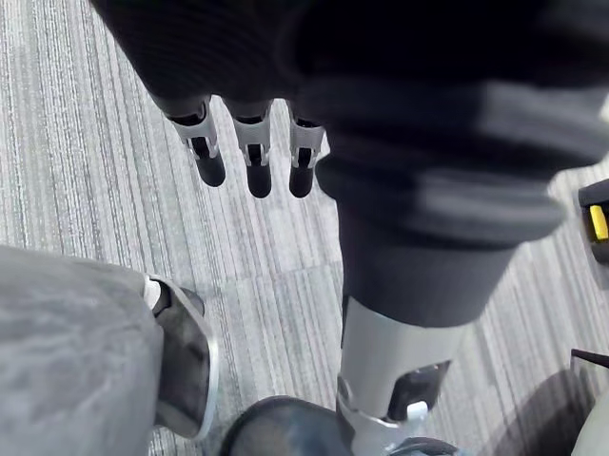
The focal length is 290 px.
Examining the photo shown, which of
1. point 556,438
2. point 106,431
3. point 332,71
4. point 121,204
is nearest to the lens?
point 332,71

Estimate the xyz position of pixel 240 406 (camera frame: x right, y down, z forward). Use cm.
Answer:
(-10.2, 23.4, 40.3)

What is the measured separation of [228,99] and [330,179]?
0.120 ft

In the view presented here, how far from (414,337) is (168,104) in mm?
93

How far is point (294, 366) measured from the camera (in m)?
0.450

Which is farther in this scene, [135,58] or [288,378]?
[288,378]

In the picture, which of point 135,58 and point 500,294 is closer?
point 135,58

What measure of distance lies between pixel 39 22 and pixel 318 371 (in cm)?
64.4

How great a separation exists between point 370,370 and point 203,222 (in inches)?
15.56

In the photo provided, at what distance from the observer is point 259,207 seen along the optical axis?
0.481 meters

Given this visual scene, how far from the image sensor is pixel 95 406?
8.2 centimetres

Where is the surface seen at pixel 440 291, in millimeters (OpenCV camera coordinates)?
(29, 12, 66)

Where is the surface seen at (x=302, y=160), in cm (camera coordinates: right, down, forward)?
(-0.6, -3.7, 13.8)

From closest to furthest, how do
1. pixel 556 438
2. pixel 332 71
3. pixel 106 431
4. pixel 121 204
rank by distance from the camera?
pixel 332 71 < pixel 106 431 < pixel 121 204 < pixel 556 438

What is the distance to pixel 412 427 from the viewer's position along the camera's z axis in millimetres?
94

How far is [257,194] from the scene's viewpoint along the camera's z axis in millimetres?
165

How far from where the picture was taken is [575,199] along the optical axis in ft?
3.876

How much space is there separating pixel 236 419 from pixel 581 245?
4.574ft

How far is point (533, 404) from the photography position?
755 mm

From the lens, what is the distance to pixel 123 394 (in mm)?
92

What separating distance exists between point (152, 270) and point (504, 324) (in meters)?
0.832

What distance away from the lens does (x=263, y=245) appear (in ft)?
1.541

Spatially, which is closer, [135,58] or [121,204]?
[135,58]
